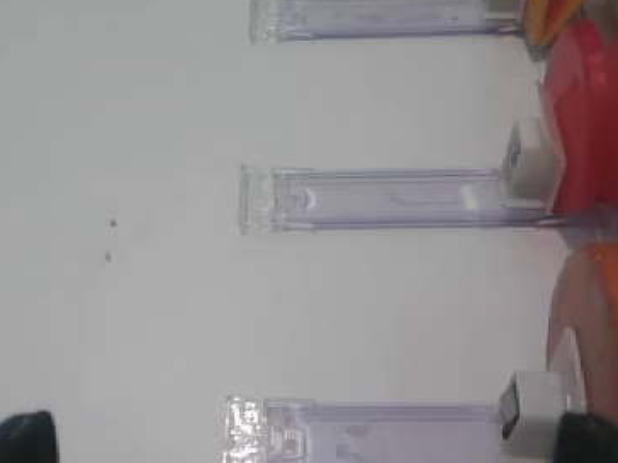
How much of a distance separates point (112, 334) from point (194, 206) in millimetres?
78

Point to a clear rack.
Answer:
(364, 445)

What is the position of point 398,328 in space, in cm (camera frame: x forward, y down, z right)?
(36.4, 4.2, 3.9)

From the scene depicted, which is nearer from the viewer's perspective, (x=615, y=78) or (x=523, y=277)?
(x=615, y=78)

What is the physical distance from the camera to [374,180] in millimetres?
414

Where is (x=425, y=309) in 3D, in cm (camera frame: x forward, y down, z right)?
(36.8, 3.5, 5.2)

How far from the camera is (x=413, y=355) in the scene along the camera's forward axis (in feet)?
1.165

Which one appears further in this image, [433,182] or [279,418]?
[433,182]

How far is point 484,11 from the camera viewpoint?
19.08 inches

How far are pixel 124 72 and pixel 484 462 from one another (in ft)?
0.945

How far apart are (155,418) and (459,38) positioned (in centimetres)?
27.2

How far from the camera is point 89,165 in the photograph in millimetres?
427

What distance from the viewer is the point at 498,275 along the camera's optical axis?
37.7 centimetres

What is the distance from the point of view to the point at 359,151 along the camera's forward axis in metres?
0.426

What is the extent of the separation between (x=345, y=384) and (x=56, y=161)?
7.65 inches

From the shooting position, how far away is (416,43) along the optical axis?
18.66 inches

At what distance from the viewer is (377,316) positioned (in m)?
0.368

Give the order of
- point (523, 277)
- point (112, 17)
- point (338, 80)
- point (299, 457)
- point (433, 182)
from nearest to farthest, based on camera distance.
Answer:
point (299, 457) → point (523, 277) → point (433, 182) → point (338, 80) → point (112, 17)
